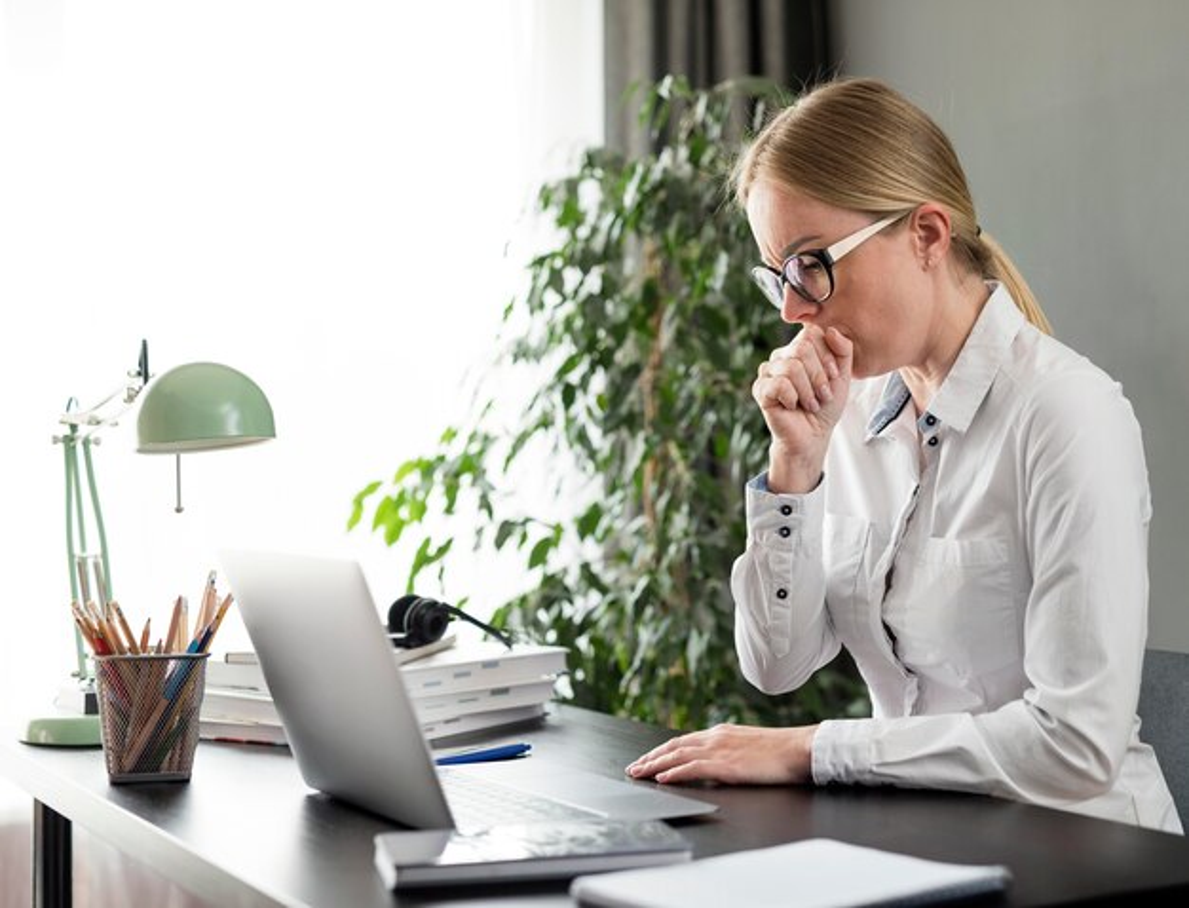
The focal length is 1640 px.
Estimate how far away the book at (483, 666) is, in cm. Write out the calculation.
Edge pixels: (402, 676), (566, 656)
Real size across the line of sight ≈ 17.6 cm
Size in the image = √((566 − 402)² + (676 − 656)²) = 165 px
Distance = focal length × real size ÷ size in the image = 1640 × 17.6 ÷ 165 = 174.9 cm
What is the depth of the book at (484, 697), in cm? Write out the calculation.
Edge pixels: (415, 711), (553, 690)
Real size across the line of sight ≈ 14.8 cm
Size in the image = √((553 − 415)² + (711 − 690)²) = 140 px
Distance = focal length × real size ÷ size in the image = 1640 × 14.8 ÷ 140 = 173.4 cm
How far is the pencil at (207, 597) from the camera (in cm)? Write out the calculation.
Edge pixels: (213, 570), (199, 632)
Real size across the line of sight ≈ 6.0 cm
Size in the image = √((213 − 199)² + (632 − 570)²) = 64 px
Distance = focal length × real size ÷ size in the image = 1640 × 6.0 ÷ 64 = 153.8 cm
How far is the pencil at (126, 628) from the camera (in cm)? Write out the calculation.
Edge pixels: (116, 601), (136, 655)
Real size across the line of sight ≈ 5.2 cm
Size in the image = √((136 − 116)² + (655 − 601)²) = 58 px
Distance = focal length × real size ÷ size in the image = 1640 × 5.2 ÷ 58 = 147.0 cm
